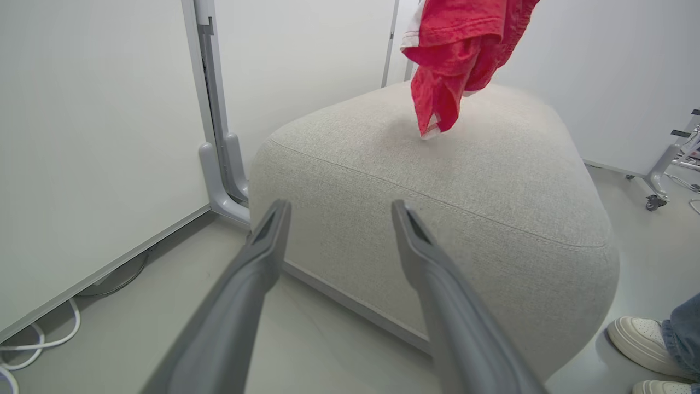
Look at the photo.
Is the distance from the camera to point (66, 260) smaller than the distance from the camera to the hanging garment @ (459, 55)?
No
Tell me the depth offset from point (380, 156) to point (117, 137). (in inches)
The depth gap between point (380, 156) and the farther point (117, 137) is 2.8 in.
Find the distance between the seat @ (438, 180) and the camera. (in inches)
The seat @ (438, 180) is at a depth of 13.6 in.
From the camera, how far is point (108, 334)? (in inches)
Point (108, 334) has a depth from the camera of 18.4 in.
Tell me the distance between the camera and point (547, 126). (in inches)
From the viewpoint of this photo, point (547, 126) is 22.3 in away.
Need depth of point (328, 162) from the camera. (in inches)
Judging by eye, point (328, 162) is 15.5 in from the camera.
distance from the hanging garment @ (459, 55) to the seat @ (438, 180)? (in inches)
In the real scene, the hanging garment @ (459, 55) and the seat @ (438, 180) are separated by 5.9 in, point to point.
